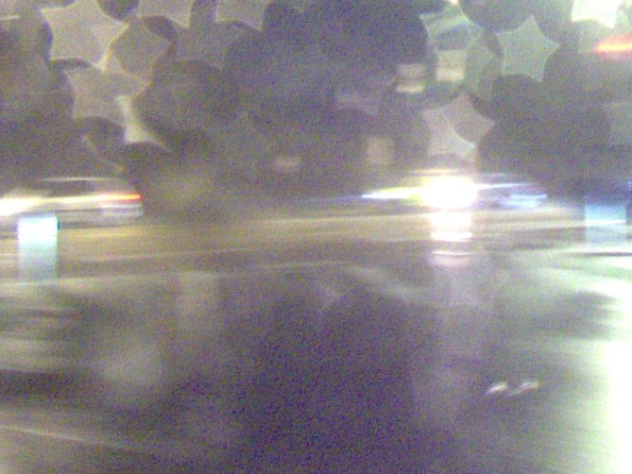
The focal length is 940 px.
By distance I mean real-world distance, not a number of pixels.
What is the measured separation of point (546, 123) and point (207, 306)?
44.7m

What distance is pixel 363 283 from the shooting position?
13.8 meters

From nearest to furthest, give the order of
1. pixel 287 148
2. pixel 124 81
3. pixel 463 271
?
pixel 463 271 → pixel 287 148 → pixel 124 81

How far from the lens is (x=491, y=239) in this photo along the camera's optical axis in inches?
850

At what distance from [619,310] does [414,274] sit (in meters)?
5.45

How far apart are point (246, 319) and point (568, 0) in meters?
7.92

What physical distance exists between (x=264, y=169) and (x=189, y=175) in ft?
12.9

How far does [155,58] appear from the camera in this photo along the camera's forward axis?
50.3 metres

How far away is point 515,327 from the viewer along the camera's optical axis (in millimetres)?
8828

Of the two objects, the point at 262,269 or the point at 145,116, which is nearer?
the point at 262,269

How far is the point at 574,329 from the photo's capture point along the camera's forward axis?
861 centimetres

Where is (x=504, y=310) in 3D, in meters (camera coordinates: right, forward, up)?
(2.03, 10.07, -0.78)

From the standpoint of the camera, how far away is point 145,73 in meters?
54.8

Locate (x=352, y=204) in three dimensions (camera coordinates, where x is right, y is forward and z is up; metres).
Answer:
(2.03, 50.33, 1.66)

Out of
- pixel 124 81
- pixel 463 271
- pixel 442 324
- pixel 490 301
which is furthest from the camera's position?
pixel 124 81

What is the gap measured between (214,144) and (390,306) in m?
44.6

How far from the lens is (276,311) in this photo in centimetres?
1122

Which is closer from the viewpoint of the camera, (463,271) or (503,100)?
(463,271)

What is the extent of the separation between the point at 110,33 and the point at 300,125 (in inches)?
420

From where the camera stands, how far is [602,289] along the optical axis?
1107 cm

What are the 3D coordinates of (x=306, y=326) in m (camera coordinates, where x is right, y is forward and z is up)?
(-0.07, 9.83, -0.87)

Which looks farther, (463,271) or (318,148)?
(318,148)

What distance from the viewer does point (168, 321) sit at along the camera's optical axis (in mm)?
10898
